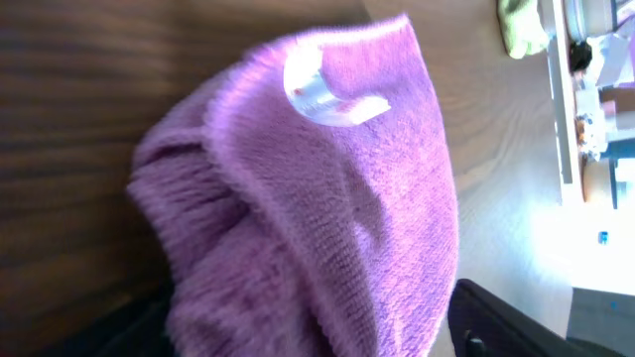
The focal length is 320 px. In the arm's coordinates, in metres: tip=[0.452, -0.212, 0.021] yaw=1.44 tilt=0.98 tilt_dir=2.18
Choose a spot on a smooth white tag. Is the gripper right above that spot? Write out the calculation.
Smooth white tag: pixel (329, 110)
Spot straight below the gripper: (316, 293)
Error right in the picture ≈ -0.002 m
Error up in the picture ≈ 0.054 m
Picture right, in the arm's axes = (cos(yaw), sin(yaw)) = (cos(1.44), sin(1.44)) = (0.130, 0.991)
Picture up, in the arm's axes = (-sin(yaw), cos(yaw)) = (-0.991, 0.130)
Move = error right * picture right + error up * picture up = -0.002 * (0.130, 0.991) + 0.054 * (-0.991, 0.130) = (-0.054, 0.005) m
Goal = tip + move = (0.452, -0.212) + (-0.054, 0.005) = (0.398, -0.207) m
Length of the move = sqrt((-0.054)^2 + 0.005^2) = 0.054 m
Lined up (within 0.02 m)? 0.054 >= 0.02, so no
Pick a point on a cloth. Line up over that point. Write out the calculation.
Cloth: pixel (299, 208)
Spot straight below the gripper: (316, 293)
Error right in the picture ≈ -0.021 m
Error up in the picture ≈ 0.023 m
Picture right, in the arm's axes = (cos(yaw), sin(yaw)) = (cos(1.44), sin(1.44)) = (0.130, 0.991)
Picture up, in the arm's axes = (-sin(yaw), cos(yaw)) = (-0.991, 0.130)
Move = error right * picture right + error up * picture up = -0.021 * (0.130, 0.991) + 0.023 * (-0.991, 0.130) = (-0.026, -0.018) m
Goal = tip + move = (0.452, -0.212) + (-0.026, -0.018) = (0.426, -0.230) m
Length of the move = sqrt((-0.026)^2 + (-0.018)^2) = 0.032 m
Lined up to begin with (within 0.02 m)? 0.032 >= 0.02, so no
